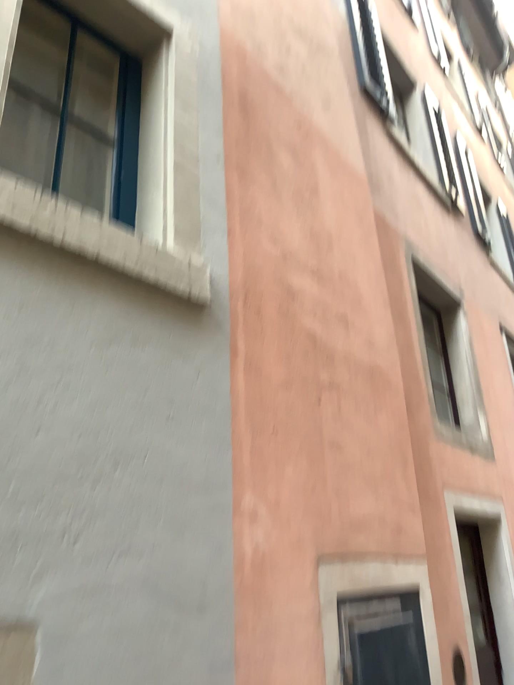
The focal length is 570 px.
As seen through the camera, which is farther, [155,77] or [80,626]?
[155,77]

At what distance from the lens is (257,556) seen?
1750mm

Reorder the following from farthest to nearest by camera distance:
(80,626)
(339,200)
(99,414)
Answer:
(339,200), (99,414), (80,626)

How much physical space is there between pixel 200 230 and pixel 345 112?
2.33 m

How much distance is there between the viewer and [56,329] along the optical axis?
1.45 metres

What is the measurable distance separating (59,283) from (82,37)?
115cm

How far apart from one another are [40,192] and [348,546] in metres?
1.64

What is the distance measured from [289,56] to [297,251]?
136 cm

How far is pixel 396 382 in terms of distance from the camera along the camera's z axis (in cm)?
302

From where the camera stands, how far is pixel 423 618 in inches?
97.8

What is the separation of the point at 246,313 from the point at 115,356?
62cm

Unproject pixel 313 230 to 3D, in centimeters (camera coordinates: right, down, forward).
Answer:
(26, -52, 269)

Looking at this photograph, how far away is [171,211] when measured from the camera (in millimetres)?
1927

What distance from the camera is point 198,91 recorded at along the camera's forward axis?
2240mm

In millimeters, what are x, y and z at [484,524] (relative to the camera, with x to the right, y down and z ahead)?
(1724, 1400, 4375)

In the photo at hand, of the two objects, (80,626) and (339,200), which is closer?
(80,626)

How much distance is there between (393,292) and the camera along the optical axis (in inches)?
143

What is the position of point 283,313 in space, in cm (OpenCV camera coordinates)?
(10, -11, 225)

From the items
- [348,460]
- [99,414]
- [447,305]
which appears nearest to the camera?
[99,414]

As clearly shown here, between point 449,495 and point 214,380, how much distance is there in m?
2.54

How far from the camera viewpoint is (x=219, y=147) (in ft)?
7.35

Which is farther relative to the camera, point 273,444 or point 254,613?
point 273,444

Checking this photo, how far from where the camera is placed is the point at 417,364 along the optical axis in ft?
11.7
